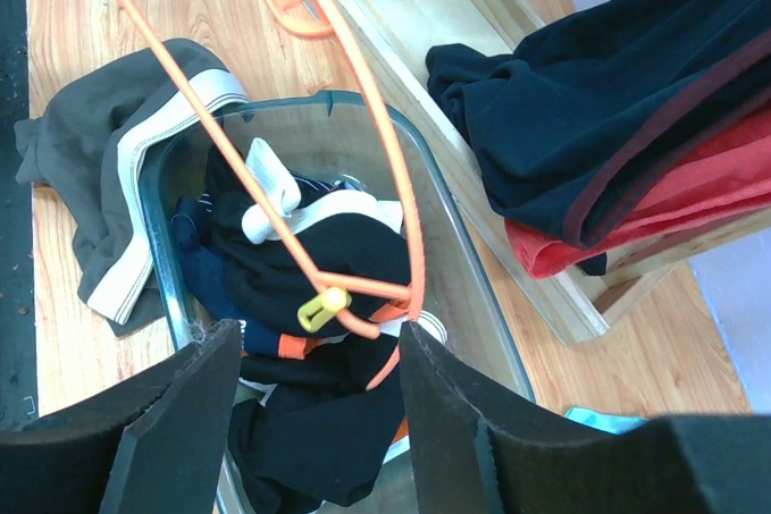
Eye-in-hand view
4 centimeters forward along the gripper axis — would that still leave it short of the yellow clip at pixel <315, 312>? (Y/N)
Y
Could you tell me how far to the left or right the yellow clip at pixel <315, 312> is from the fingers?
left: 0.9 centimeters
